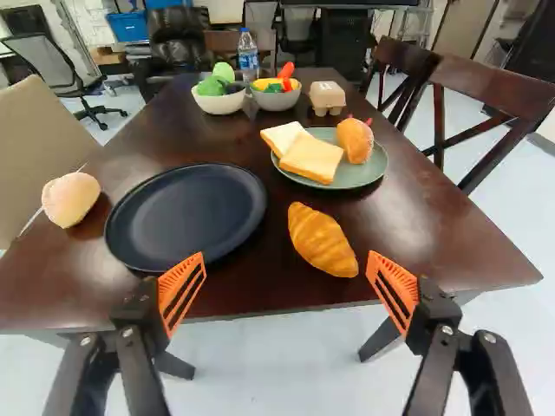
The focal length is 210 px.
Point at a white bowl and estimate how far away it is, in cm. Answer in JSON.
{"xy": [222, 104], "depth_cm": 58.1}
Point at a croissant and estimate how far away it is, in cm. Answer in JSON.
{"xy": [318, 238], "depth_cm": 26.8}
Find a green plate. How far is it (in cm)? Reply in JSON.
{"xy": [351, 175], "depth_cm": 42.6}
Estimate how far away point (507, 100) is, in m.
0.49
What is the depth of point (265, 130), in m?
0.48
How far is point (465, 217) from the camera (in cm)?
34.5
